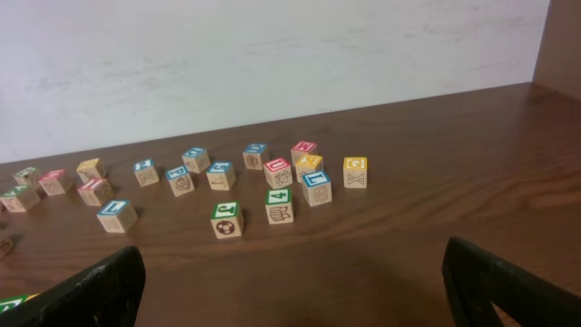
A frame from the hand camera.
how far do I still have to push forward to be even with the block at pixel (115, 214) 22.9 centimetres
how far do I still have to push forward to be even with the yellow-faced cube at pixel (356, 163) 28.2 centimetres
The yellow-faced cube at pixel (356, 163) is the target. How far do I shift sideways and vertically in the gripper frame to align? 8.8 centimetres right / 9.2 centimetres down
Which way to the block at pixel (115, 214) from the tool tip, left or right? left
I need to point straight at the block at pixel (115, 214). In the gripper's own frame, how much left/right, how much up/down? 21.4 centimetres left / 13.8 centimetres down
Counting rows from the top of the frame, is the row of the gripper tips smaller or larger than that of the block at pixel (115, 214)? larger
